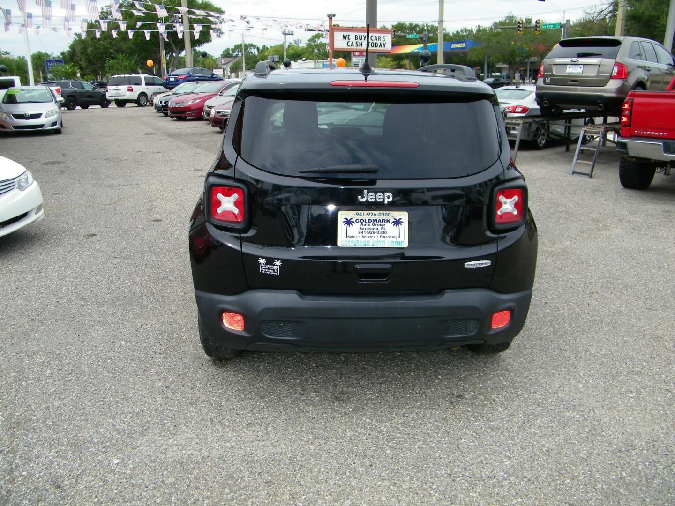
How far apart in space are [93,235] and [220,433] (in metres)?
4.54

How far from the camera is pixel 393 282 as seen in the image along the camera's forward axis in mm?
2963

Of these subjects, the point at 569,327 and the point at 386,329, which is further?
the point at 569,327

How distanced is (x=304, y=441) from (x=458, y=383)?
1.06 metres

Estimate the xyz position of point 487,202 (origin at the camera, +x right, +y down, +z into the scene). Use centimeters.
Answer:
(76, -26, 300)

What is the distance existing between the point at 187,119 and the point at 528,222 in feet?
72.7

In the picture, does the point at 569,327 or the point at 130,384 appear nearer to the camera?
the point at 130,384

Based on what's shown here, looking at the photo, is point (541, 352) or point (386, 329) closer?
point (386, 329)

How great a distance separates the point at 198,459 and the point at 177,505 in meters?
0.32

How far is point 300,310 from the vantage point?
9.64ft

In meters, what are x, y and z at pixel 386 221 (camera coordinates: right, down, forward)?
(0.24, -0.15, 2.92)

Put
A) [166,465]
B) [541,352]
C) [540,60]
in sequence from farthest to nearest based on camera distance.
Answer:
1. [540,60]
2. [541,352]
3. [166,465]

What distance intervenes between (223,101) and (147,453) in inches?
683

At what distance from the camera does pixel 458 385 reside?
351cm

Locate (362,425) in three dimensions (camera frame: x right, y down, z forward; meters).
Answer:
(0.13, 0.91, 3.11)

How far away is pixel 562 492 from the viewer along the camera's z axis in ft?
8.51

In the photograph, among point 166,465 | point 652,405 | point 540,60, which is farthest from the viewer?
point 540,60

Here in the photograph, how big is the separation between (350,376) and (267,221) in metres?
1.21

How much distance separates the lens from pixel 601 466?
2.77 metres

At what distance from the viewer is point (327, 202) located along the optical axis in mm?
2895

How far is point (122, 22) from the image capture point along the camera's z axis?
3044 centimetres

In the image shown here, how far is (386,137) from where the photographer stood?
300 centimetres

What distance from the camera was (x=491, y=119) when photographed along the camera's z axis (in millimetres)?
3115
